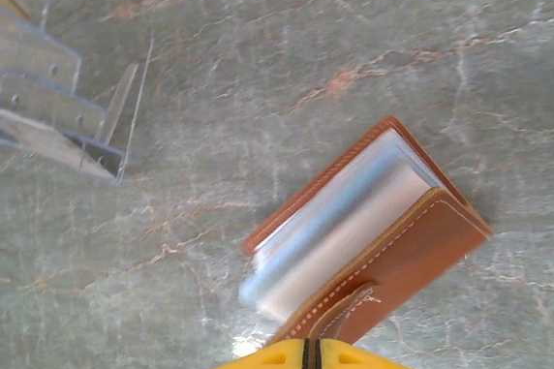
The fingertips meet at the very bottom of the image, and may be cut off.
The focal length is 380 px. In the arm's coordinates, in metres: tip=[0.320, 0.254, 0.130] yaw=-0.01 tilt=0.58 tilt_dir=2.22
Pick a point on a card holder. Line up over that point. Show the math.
Card holder: at (327, 315)
Where the gripper would land: (393, 280)
Gap right in the picture: about -0.008 m
Gap up in the picture: about 0.001 m
Picture right, in the arm's axes = (cos(yaw), sin(yaw)) = (cos(-0.01), sin(-0.01)) = (1.000, -0.010)
Picture up, in the arm's axes = (-sin(yaw), cos(yaw)) = (0.010, 1.000)
Move = gap right * picture right + gap up * picture up = -0.008 * (1.000, -0.010) + 0.001 * (0.010, 1.000) = (-0.008, 0.001) m
Goal = tip + move = (0.320, 0.254) + (-0.008, 0.001) = (0.312, 0.255) m
Distance to move = sqrt((-0.008)^2 + 0.001^2) = 0.008 m
Lined up before moving (within 0.02 m)? 0.008 < 0.02, so yes
